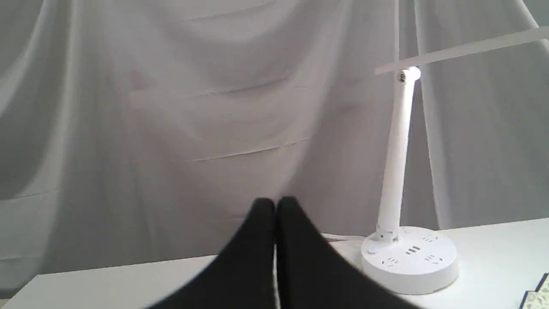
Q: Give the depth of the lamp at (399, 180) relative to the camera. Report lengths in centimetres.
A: about 59.6 cm
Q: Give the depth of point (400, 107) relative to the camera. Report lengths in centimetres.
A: about 55.1 cm
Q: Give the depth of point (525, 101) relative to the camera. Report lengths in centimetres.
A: about 138.1 cm
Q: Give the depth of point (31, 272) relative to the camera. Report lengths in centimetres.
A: about 174.5 cm
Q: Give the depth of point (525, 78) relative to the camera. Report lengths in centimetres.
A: about 137.5 cm
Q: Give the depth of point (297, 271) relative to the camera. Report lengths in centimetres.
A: about 7.6 cm
